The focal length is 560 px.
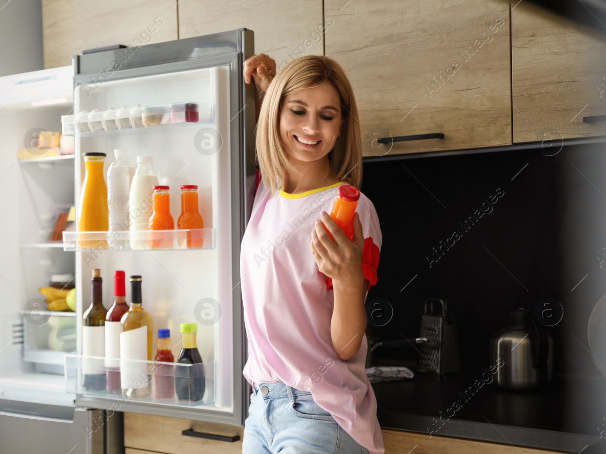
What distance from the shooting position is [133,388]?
1305 millimetres

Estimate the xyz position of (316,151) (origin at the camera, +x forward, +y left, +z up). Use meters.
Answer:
(1.07, -0.02, 0.14)

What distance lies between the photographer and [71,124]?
137 cm

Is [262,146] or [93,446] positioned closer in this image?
[262,146]

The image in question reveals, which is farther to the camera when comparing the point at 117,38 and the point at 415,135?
the point at 117,38

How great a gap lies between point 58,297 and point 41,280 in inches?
4.1

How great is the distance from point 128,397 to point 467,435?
76 centimetres

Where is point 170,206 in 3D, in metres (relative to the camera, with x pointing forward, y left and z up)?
(1.35, 0.32, 0.05)

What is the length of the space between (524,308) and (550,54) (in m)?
0.64

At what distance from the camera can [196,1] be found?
157cm

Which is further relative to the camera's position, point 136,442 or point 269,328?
point 136,442

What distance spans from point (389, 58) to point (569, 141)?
0.45 meters

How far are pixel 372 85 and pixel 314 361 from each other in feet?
2.35

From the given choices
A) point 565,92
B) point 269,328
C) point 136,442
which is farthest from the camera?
point 136,442

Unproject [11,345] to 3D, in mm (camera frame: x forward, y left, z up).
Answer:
(1740, 914, -371)

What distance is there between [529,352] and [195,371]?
77 centimetres

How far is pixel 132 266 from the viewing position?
141 centimetres

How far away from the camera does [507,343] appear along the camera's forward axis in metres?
1.33

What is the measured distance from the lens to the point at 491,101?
1262mm

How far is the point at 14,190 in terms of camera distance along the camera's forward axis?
5.81ft

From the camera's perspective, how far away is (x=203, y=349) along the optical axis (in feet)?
4.34

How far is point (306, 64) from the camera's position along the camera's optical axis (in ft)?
3.42

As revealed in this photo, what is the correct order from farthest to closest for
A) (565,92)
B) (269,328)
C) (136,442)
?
1. (136,442)
2. (565,92)
3. (269,328)
